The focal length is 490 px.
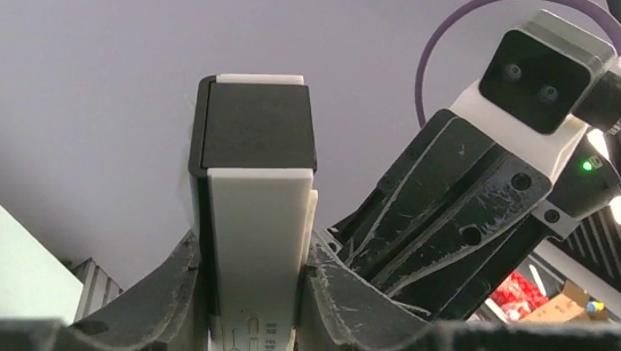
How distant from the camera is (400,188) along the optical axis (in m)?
0.220

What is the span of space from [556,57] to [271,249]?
0.575 ft

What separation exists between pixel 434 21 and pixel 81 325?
0.777m

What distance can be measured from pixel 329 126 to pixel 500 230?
58.9cm

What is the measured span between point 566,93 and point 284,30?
1.785 feet

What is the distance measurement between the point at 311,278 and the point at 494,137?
0.164m

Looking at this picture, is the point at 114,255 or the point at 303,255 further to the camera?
the point at 114,255

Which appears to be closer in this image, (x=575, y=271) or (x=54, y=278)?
(x=54, y=278)

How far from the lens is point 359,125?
80.1cm

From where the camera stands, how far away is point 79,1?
62.7cm

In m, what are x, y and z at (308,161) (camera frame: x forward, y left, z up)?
(0.086, 0.001, 0.002)

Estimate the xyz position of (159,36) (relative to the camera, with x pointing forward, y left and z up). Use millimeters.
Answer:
(671, 213, 196)

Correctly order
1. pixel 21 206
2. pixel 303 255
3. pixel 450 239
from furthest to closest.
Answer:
pixel 21 206, pixel 450 239, pixel 303 255

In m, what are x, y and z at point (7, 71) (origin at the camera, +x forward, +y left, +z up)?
(0.632, 0.415, 0.143)

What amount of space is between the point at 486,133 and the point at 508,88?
2.3 cm

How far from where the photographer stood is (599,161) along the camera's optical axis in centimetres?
28.0

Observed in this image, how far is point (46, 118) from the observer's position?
668 mm

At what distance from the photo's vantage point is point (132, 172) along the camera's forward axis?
730 mm

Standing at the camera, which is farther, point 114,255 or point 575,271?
point 575,271

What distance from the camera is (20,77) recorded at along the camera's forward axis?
639 millimetres

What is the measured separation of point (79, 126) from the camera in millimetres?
685

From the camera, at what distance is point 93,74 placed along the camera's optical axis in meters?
0.665

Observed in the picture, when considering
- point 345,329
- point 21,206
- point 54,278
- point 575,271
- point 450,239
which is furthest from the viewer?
point 575,271
